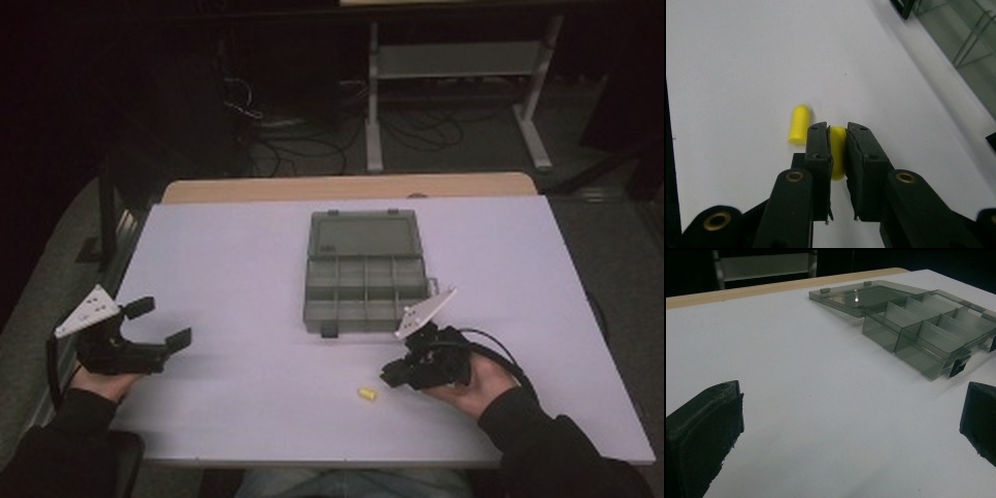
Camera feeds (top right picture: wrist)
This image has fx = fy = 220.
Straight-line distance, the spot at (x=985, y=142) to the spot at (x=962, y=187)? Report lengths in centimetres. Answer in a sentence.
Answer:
The straight-line distance between the spot at (x=985, y=142) and the spot at (x=962, y=187) is 2.9 centimetres.
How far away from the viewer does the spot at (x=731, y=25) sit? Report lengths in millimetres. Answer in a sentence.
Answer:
In this image, the depth of the spot at (x=731, y=25) is roughly 185 millimetres.
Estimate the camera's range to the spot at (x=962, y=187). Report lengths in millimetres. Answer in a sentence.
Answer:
From where the picture was taken, the spot at (x=962, y=187) is about 121 millimetres away.
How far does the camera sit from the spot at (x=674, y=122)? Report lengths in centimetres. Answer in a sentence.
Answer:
The spot at (x=674, y=122) is at a depth of 15.8 centimetres.
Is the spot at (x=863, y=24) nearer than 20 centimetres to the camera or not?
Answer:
Yes.
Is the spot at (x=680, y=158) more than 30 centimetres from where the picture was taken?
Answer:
No.
